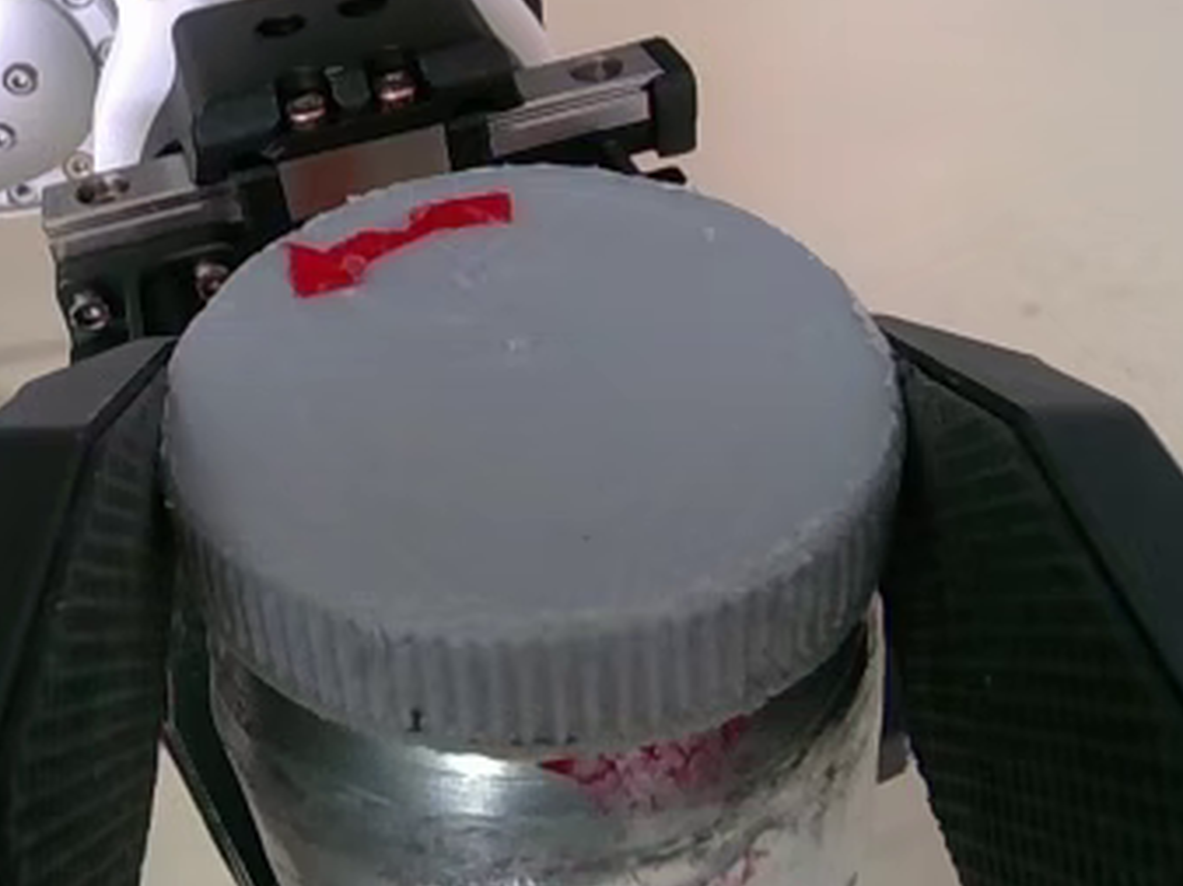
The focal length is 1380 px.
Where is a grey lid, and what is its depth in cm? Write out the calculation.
Pixel: (544, 485)
Edges: (169, 460), (897, 460)
Span in pixels = 897 - 169 = 728 px
True span ≈ 4.4 cm
Distance = focal length · true span / span in pixels = 1380 · 4.4 / 728 = 8.3 cm
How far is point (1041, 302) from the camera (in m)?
0.313
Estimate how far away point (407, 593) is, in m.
0.075
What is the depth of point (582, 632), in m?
0.072
